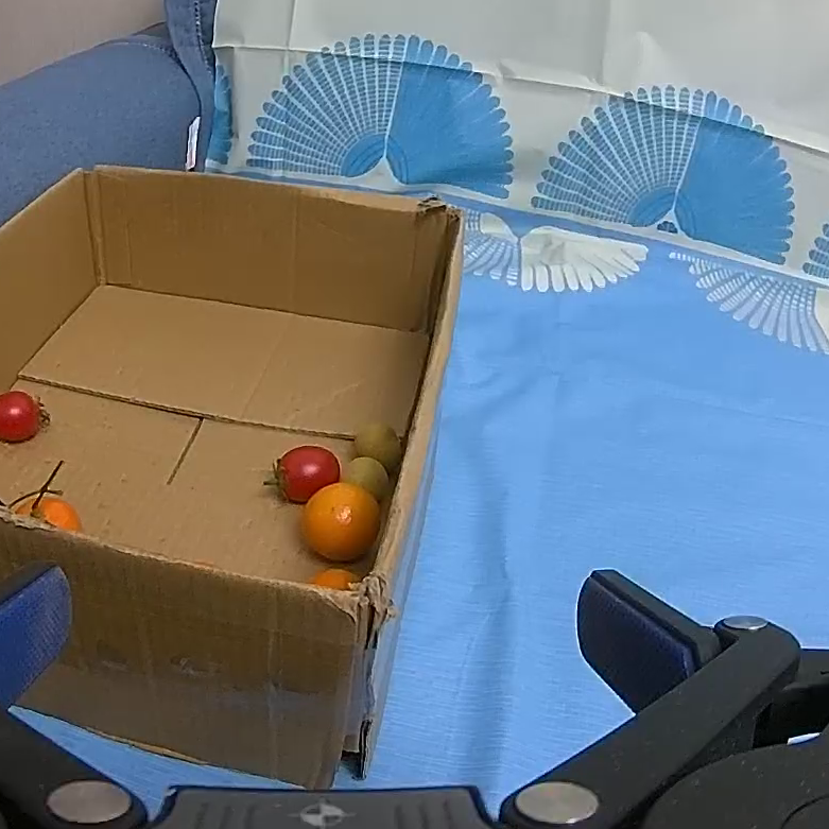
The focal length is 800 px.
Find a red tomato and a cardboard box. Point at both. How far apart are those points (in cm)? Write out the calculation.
Red tomato: pixel (306, 468), depth ≈ 42.8 cm
Cardboard box: pixel (193, 324), depth ≈ 57.7 cm
Offset in the image plane ≈ 12.4 cm
Depth offset = 57.7 − 42.8 = 14.9 cm
Straight-line distance = √(offset in the image plane² + depth offset²) = √(12.4² + 14.9²) = 19.4 cm
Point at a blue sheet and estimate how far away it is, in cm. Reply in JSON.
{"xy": [624, 425], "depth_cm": 54.0}
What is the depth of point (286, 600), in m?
0.26
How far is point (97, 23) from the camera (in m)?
1.02
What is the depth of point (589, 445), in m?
0.52
